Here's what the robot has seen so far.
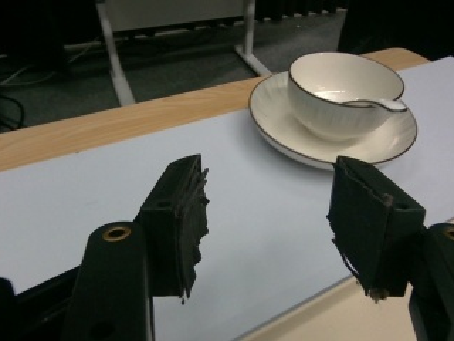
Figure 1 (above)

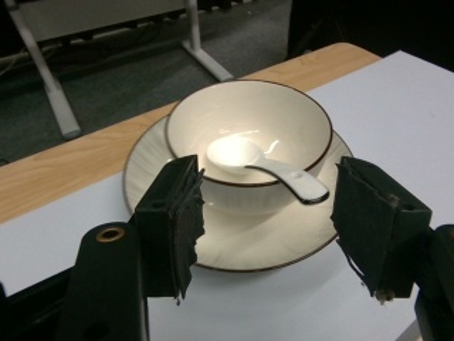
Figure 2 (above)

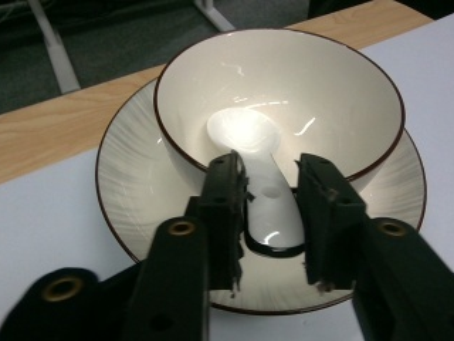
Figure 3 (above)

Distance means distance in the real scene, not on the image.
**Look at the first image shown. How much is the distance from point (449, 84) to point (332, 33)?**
204.6 cm

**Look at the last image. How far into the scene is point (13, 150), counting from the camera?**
24.2 cm

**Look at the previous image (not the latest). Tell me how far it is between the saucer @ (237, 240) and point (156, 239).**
14.9 cm

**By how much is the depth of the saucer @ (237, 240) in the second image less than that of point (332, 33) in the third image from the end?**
201.6 cm

